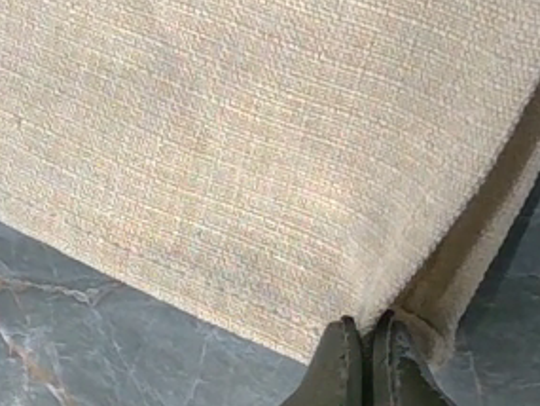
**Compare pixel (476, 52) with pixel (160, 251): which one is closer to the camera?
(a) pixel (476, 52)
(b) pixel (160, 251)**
(a) pixel (476, 52)

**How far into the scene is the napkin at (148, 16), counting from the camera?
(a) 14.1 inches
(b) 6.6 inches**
(b) 6.6 inches

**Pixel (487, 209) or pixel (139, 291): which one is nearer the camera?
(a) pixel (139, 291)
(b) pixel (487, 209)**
(b) pixel (487, 209)

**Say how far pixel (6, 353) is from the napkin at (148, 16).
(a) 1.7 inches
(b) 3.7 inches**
(b) 3.7 inches

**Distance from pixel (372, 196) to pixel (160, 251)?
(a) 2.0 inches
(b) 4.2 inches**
(a) 2.0 inches

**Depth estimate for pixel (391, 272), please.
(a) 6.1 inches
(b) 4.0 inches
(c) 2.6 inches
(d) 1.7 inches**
(a) 6.1 inches

